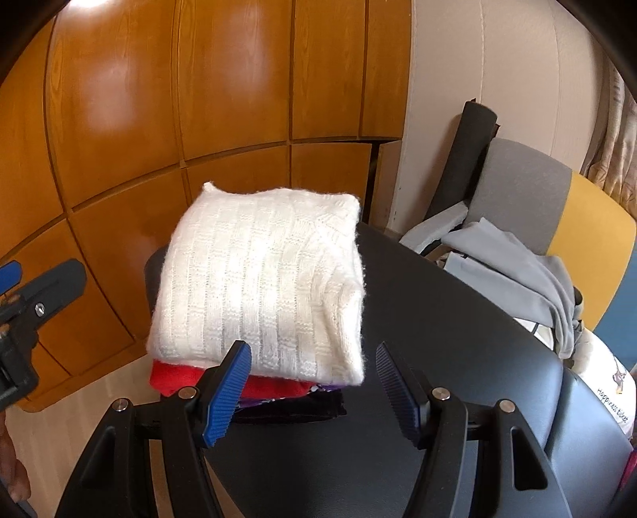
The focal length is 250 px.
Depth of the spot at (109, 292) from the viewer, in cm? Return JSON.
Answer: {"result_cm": 65.9}
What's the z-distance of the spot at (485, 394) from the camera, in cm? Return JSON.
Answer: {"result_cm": 28.2}
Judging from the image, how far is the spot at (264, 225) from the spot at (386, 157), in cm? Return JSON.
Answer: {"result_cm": 116.5}
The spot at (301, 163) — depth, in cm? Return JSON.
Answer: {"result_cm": 90.8}
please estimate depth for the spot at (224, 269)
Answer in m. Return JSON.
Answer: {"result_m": 0.232}
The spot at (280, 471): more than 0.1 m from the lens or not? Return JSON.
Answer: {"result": true}
